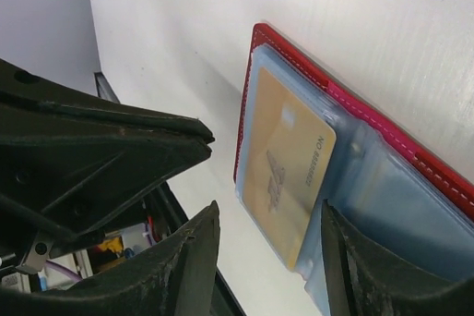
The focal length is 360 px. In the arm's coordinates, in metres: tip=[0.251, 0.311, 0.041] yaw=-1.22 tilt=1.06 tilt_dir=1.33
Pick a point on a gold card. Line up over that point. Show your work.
Gold card: pixel (291, 139)
Where the gripper would land: (299, 204)
Error right in the image ≈ -0.005 m
Error up in the image ≈ 0.028 m
Image right, in the arm's axes = (cos(yaw), sin(yaw)) = (cos(-1.22), sin(-1.22)) = (0.344, -0.939)
Image up, in the arm's axes = (-sin(yaw), cos(yaw)) = (0.939, 0.344)
Move = error right × image right + error up × image up = -0.005 × (0.344, -0.939) + 0.028 × (0.939, 0.344) = (0.025, 0.014) m
Goal = tip + move = (0.251, 0.311) + (0.025, 0.014) = (0.276, 0.325) m
Distance to move = √(0.025² + 0.014²) = 0.029 m
Lined up before the move (within 0.02 m)? 0.029 ≥ 0.02, so no
